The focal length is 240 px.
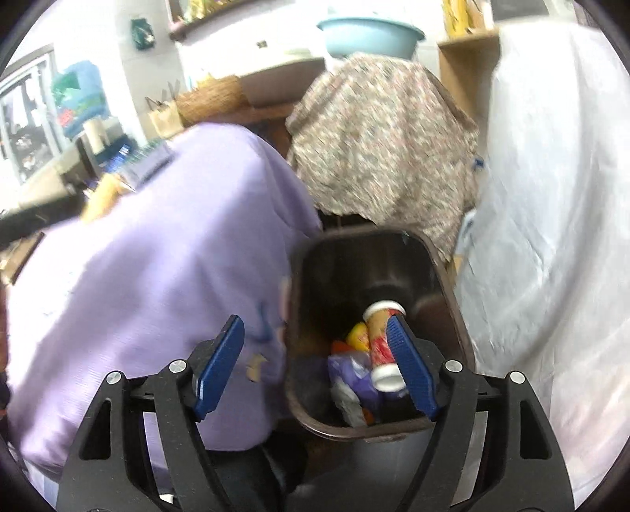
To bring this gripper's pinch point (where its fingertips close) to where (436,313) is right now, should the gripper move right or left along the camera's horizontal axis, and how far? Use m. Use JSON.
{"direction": "right", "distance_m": 0.166}

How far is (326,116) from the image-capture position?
0.588 metres

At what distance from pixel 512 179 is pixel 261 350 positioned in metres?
0.417

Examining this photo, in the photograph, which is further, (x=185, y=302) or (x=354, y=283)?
(x=354, y=283)

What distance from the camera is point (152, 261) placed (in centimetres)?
14.7

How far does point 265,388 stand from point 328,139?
2.056 ft

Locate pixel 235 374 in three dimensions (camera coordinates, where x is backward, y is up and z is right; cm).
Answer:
(-16.1, -9.1, -6.1)

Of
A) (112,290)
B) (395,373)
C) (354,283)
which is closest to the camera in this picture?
(112,290)

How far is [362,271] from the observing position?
0.436 metres

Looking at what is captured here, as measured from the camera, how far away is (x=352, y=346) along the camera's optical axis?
0.482 m

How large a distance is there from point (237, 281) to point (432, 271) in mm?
258

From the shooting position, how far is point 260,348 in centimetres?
19.5

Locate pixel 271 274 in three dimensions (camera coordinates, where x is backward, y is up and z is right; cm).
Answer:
(-24.8, -2.1, -4.5)

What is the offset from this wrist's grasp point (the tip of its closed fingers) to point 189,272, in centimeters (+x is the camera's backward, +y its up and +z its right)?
(-1.3, 2.5, -8.3)

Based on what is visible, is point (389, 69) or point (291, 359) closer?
point (291, 359)

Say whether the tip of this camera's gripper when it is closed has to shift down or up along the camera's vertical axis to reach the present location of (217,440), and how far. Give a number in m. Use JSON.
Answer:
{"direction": "down", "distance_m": 0.099}

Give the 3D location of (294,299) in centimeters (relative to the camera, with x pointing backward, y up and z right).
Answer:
(-31.1, -5.8, -2.7)

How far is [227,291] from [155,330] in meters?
0.061

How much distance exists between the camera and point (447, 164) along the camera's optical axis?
0.596m

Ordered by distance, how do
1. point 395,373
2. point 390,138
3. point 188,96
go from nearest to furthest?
point 395,373 < point 390,138 < point 188,96

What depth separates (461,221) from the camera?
699 mm

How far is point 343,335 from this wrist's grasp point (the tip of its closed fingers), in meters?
0.428

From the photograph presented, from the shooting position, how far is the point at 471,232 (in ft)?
1.650

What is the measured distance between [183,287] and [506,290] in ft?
1.450

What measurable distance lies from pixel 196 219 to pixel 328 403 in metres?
0.387

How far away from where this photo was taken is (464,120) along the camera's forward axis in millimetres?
559

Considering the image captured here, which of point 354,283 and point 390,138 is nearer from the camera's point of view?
point 354,283
